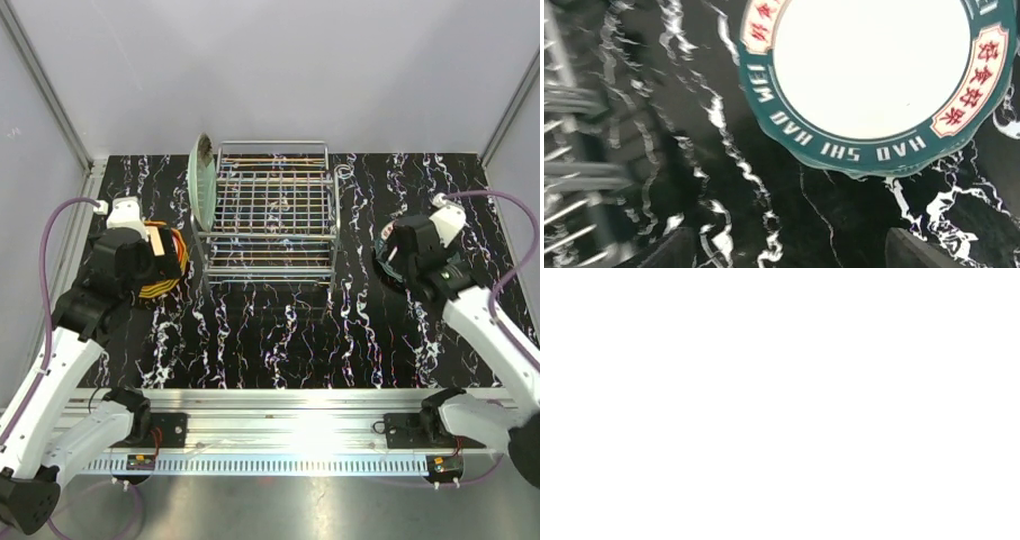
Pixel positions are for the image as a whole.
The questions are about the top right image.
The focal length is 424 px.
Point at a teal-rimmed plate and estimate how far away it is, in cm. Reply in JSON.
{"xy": [874, 43], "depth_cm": 32.4}
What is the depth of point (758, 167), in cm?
35.1
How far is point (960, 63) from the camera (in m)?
0.305
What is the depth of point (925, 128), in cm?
30.3
